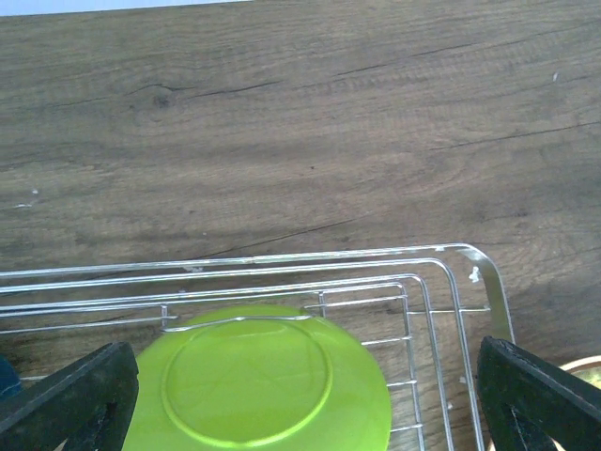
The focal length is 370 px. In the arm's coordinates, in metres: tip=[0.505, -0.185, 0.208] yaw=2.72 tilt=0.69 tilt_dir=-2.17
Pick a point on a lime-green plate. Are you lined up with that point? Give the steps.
Lime-green plate: pixel (258, 385)
Spot straight below the gripper: (277, 340)
Error right in the image ≈ -0.010 m
Error up in the image ≈ -0.021 m
Image right, in the arm's axes = (cos(yaw), sin(yaw)) = (cos(2.72), sin(2.72)) = (-0.912, 0.409)
Image up, in the arm's axes = (-sin(yaw), cos(yaw)) = (-0.409, -0.912)
Move = error right × image right + error up × image up = -0.010 × (-0.912, 0.409) + (-0.021) × (-0.409, -0.912) = (0.018, 0.015) m
Target = tip + move = (0.505, -0.185) + (0.018, 0.015) = (0.523, -0.170) m
Length of the move = √(0.018² + 0.015²) = 0.023 m
Lined up (within 0.02 m)? 0.023 ≥ 0.02, so no
